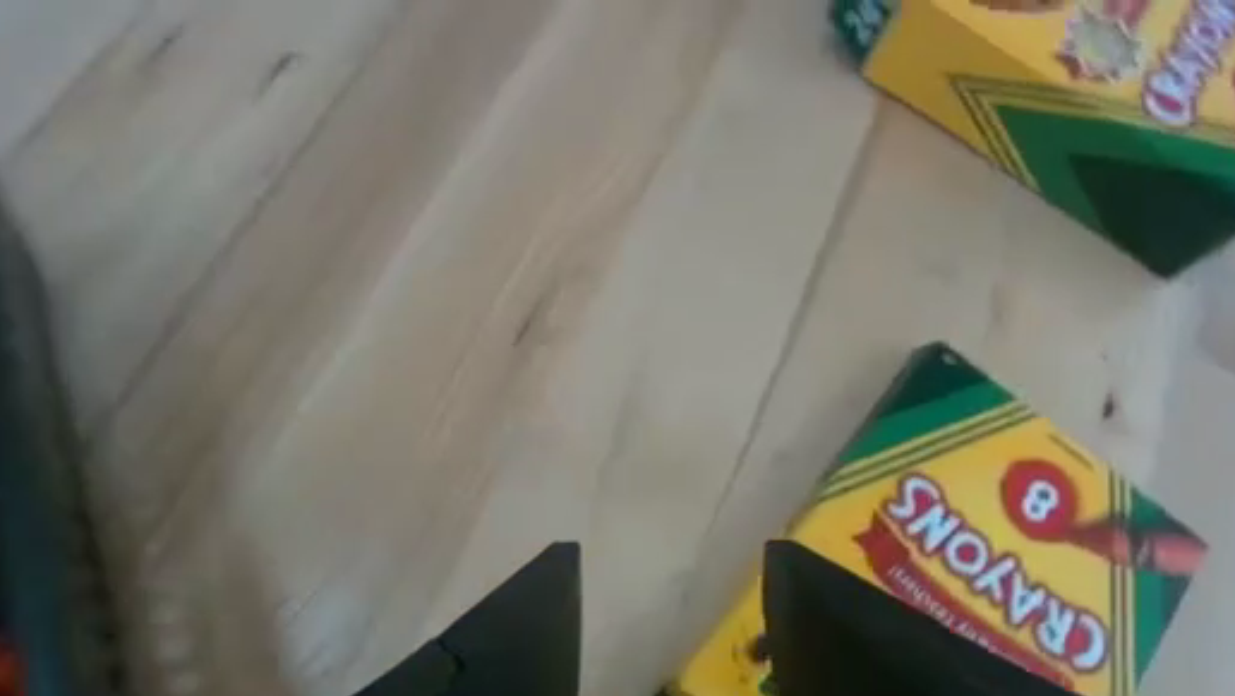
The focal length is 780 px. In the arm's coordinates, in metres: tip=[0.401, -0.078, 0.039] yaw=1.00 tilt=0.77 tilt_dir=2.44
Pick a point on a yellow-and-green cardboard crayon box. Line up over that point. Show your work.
Yellow-and-green cardboard crayon box: pixel (1135, 99)
Where the gripper would land: (633, 630)
Gap right in the picture ≈ 0.115 m
Gap up in the picture ≈ 0.117 m
Picture right, in the arm's axes = (cos(yaw), sin(yaw)) = (cos(1.00), sin(1.00)) = (0.540, 0.841)
Picture up, in the arm's axes = (-sin(yaw), cos(yaw)) = (-0.841, 0.540)
Move = gap right * picture right + gap up * picture up = 0.115 * (0.540, 0.841) + 0.117 * (-0.841, 0.540) = (-0.036, 0.160) m
Goal = tip + move = (0.401, -0.078) + (-0.036, 0.160) = (0.365, 0.082) m
Length of the move = sqrt((-0.036)^2 + 0.160^2) = 0.164 m
Lined up before the move (within 0.02 m)? 0.164 >= 0.02, so no
